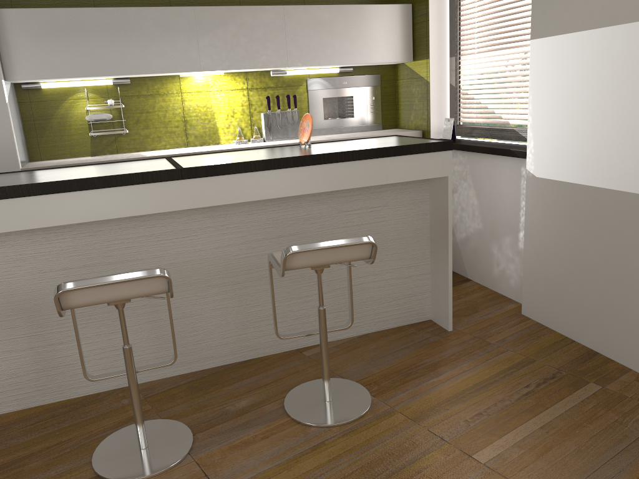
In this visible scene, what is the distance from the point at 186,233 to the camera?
112 inches

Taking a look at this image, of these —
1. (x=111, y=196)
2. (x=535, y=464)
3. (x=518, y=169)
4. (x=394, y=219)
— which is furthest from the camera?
(x=518, y=169)

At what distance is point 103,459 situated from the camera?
231cm

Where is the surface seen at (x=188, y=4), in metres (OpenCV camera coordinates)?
(-0.97, -1.75, 4.10)

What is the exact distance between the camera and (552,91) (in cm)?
299

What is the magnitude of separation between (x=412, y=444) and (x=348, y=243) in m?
0.88

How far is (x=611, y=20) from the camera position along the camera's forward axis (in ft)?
8.48

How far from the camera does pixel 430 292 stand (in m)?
3.46

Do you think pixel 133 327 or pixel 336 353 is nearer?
pixel 133 327

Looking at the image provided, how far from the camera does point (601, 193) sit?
9.13 ft

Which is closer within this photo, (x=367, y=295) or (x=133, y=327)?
(x=133, y=327)

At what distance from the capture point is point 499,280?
12.6 feet

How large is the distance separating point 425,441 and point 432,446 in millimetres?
38

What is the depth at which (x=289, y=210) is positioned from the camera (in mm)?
3020

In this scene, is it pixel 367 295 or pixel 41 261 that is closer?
pixel 41 261

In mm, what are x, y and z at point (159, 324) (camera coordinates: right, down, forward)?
(-842, 448, 2910)

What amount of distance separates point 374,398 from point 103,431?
126 centimetres

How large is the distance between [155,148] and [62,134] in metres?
0.65

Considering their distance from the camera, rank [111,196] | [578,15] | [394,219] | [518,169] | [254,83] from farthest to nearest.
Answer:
[254,83], [518,169], [394,219], [578,15], [111,196]

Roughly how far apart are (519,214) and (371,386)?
1.57m

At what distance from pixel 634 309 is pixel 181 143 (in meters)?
3.25

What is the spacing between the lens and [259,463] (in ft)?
7.35

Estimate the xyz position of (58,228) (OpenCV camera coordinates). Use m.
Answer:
(-1.24, -0.05, 2.64)
